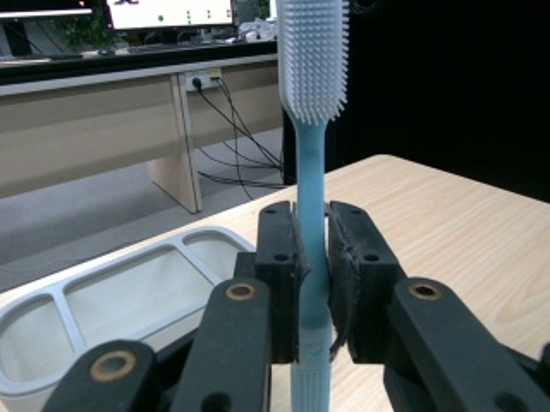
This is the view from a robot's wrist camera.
[request] From where this photo was taken, how far away is the point at column 229, row 127 (cm)? Leave out the unit.
[reply] 179.4
[request] Range to the point at column 497, row 301 (cm)? Leave out the unit.
[reply] 34.8
[request] Which sits further from the lens, the point at column 57, row 71 or the point at column 243, row 246?
[reply] point at column 57, row 71
[request] So how far is the point at column 30, row 208 from the point at column 447, row 308 (cm)? Leave out the unit.
[reply] 234.5
